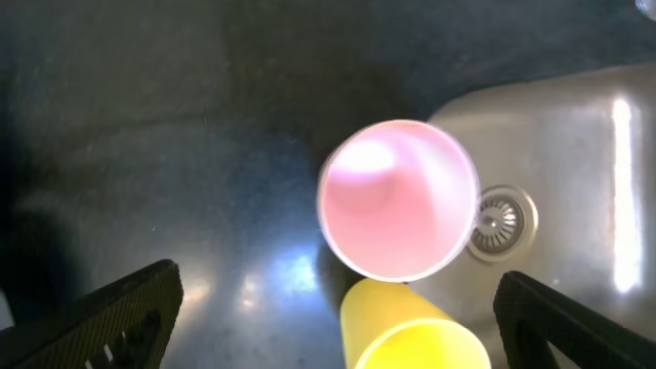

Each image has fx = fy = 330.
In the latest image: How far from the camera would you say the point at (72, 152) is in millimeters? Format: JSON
{"result_mm": 200}
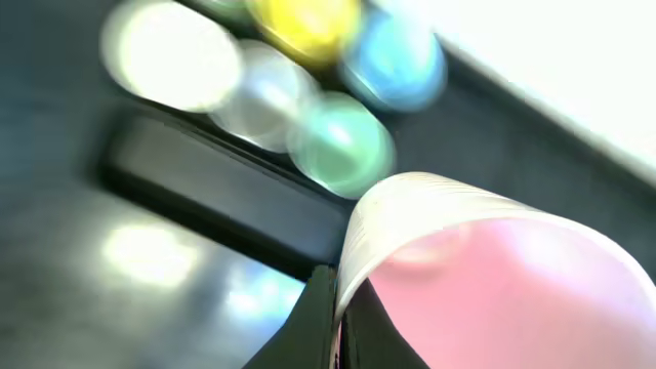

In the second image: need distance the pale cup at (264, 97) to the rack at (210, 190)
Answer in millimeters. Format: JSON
{"result_mm": 114}
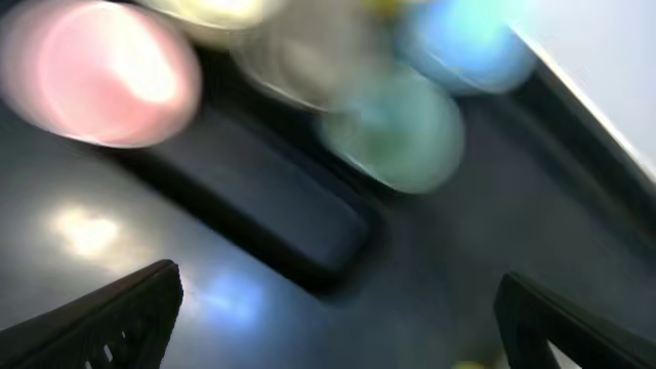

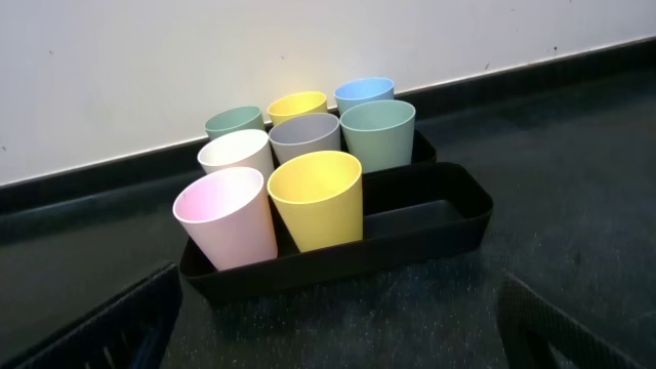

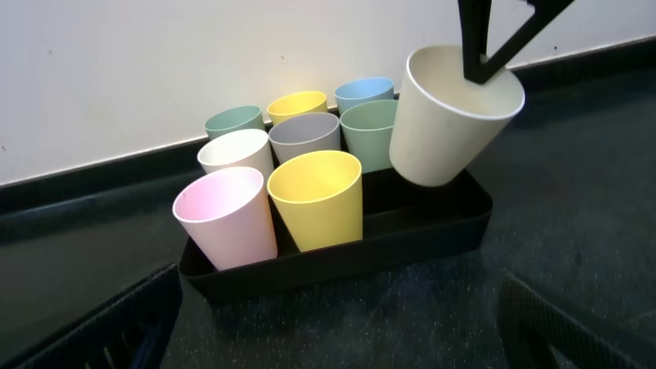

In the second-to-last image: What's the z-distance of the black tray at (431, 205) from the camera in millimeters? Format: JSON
{"result_mm": 343}
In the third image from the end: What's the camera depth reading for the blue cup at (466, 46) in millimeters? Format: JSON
{"result_mm": 236}
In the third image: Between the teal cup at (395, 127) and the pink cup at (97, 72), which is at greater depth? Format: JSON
{"result": "teal cup"}
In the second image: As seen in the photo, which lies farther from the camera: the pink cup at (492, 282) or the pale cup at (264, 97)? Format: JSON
{"result": "pale cup"}
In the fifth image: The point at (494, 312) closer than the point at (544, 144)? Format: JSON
{"result": true}
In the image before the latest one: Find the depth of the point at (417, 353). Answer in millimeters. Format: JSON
{"result_mm": 222}
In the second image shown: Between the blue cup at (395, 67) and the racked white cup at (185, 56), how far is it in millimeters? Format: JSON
{"result_mm": 204}
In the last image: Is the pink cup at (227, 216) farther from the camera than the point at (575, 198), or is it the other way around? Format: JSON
{"result": "point at (575, 198)"}
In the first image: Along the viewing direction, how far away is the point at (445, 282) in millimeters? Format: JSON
{"result_mm": 254}
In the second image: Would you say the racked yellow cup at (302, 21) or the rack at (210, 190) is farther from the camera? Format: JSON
{"result": "rack"}
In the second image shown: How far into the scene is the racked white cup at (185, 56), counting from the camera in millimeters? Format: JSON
{"result_mm": 324}
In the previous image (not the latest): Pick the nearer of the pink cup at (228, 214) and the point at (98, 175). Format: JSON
{"result": "pink cup at (228, 214)"}
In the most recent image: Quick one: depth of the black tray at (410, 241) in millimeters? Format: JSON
{"result_mm": 265}
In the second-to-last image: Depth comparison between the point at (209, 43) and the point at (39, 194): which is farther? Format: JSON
{"result": "point at (39, 194)"}
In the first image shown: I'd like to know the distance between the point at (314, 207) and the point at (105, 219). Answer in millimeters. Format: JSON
{"result_mm": 134}
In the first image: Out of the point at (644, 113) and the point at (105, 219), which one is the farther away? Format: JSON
{"result": "point at (644, 113)"}
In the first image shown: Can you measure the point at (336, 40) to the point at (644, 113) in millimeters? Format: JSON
{"result_mm": 254}
